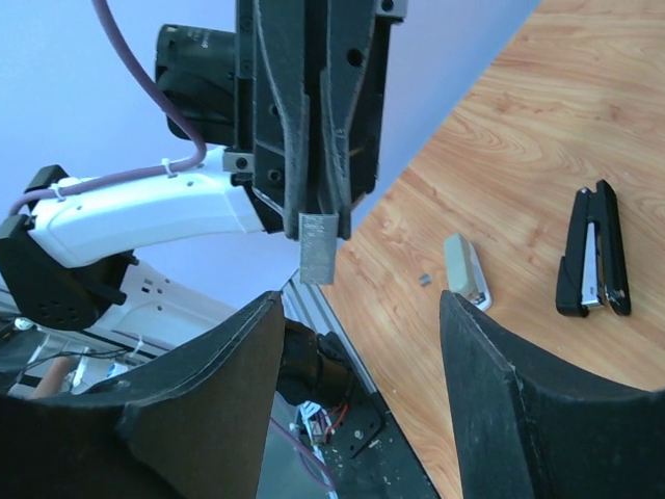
Input: How far into the scene is the spot at pixel [139, 265], counting from the camera?
[A] 0.47 meters
[B] 0.25 meters
Output: A
Input: How far into the scene is the spot at pixel [460, 55], counting from the camera?
[A] 0.78 meters
[B] 2.42 meters
[C] 1.37 meters
[D] 4.27 meters
Output: A
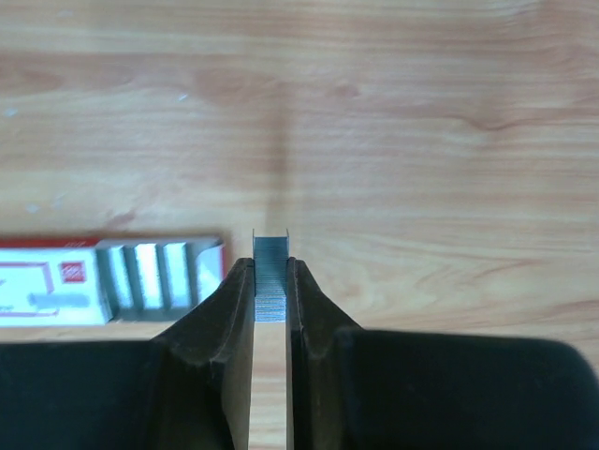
Input: How far into the scene is the spot at pixel [260, 75], counting from the camera?
[A] 0.10 meters
[B] 0.07 meters
[C] 0.15 meters
Output: C
Input: How far into the scene is the spot at pixel [261, 261], counting from the camera?
[A] 0.07 meters
[B] 0.14 meters
Output: B
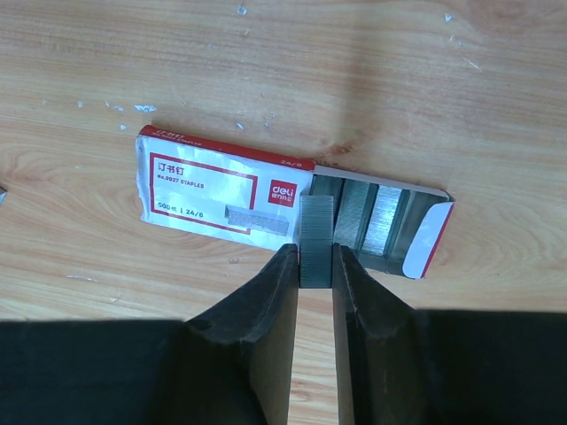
Input: How far into the scene is the spot at pixel [226, 66], counting from the camera?
[A] 0.29 meters
[B] 0.07 meters
[C] 0.14 meters
Output: C
Input: How far into the scene is the spot at pixel [314, 320], counting from the camera?
[A] 1.35 meters
[B] 0.70 meters
[C] 0.19 meters
[D] 0.37 meters
Output: C
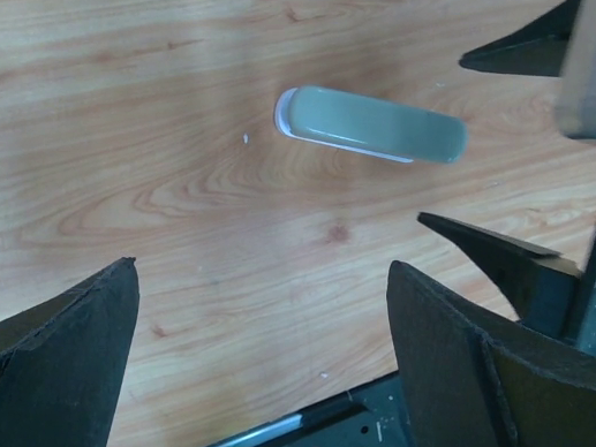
Input: How far into the scene is the spot at pixel [324, 289], counting from the camera?
[A] 0.58 meters
[B] 0.34 meters
[C] 1.00 meters
[D] 0.20 meters
Output: B
Input: How far into the scene is the spot at pixel [32, 6], counting from the camera?
[A] 0.09 meters
[B] 0.17 meters
[C] 0.24 meters
[D] 0.12 meters
Output: C
